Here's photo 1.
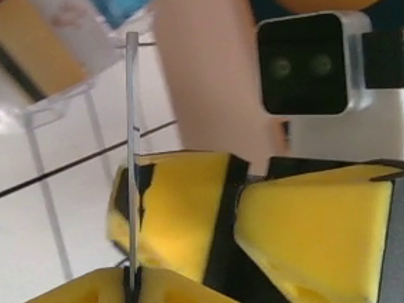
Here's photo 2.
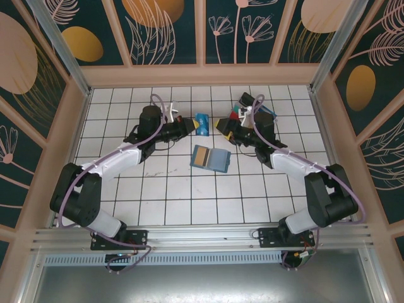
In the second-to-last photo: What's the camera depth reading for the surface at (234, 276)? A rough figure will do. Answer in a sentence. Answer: The z-distance from the camera to the surface at (234, 276) is 23 cm.
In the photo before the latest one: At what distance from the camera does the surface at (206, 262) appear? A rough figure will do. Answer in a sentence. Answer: The image puts the surface at (206, 262) at a depth of 21 cm.
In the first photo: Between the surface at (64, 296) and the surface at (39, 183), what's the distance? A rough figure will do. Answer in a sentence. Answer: Measured in 3D, the distance from the surface at (64, 296) to the surface at (39, 183) is 34 cm.
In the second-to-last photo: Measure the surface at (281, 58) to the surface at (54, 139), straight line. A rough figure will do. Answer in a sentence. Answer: The real-world distance between the surface at (281, 58) and the surface at (54, 139) is approximately 25 cm.
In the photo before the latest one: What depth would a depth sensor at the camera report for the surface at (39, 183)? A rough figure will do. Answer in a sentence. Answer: The camera is separated from the surface at (39, 183) by 41 cm.
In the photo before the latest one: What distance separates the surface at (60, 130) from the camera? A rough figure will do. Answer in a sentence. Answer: The surface at (60, 130) lies at roughly 45 cm from the camera.
